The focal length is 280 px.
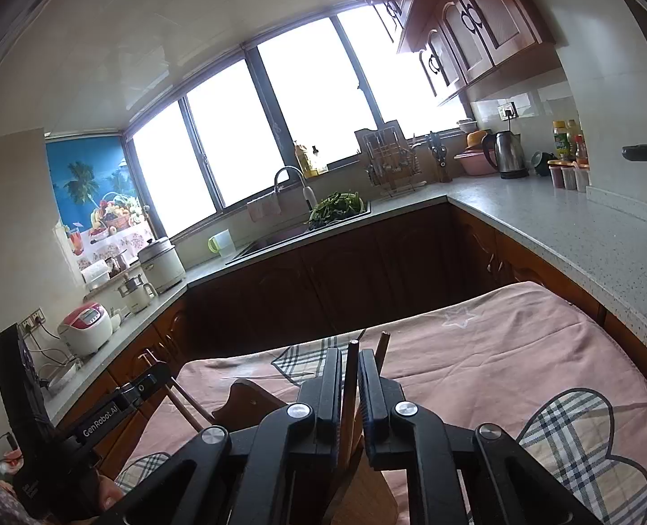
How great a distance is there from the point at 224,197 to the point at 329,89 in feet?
3.71

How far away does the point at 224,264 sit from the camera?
1.48 metres

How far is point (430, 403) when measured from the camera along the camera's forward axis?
0.29 metres

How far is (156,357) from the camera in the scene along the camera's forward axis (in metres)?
1.09

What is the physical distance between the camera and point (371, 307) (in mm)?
1337

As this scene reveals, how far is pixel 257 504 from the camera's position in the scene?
4.0 centimetres

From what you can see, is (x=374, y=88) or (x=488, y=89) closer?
(x=488, y=89)

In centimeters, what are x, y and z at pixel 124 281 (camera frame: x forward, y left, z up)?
(131.0, 116.4, -8.1)

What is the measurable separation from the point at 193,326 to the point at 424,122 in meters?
1.93

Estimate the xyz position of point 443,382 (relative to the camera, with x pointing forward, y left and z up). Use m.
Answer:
(0.308, -0.153, -0.152)

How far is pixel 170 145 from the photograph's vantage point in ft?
6.39

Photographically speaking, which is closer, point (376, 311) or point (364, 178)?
point (376, 311)

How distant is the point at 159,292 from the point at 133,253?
689 millimetres

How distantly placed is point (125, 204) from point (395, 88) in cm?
225.8

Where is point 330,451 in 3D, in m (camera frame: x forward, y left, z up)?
(0.062, -0.001, -0.051)

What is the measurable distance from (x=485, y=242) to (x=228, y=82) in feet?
6.81

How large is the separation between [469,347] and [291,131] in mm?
1872

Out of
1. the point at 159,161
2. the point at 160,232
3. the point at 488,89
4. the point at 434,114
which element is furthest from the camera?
the point at 160,232

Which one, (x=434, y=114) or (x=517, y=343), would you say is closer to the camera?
(x=517, y=343)

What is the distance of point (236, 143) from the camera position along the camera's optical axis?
6.243 feet

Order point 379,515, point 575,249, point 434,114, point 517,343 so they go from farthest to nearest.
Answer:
1. point 434,114
2. point 575,249
3. point 517,343
4. point 379,515

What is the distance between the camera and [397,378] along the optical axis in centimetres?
34.9

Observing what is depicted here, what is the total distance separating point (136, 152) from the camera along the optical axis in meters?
1.98
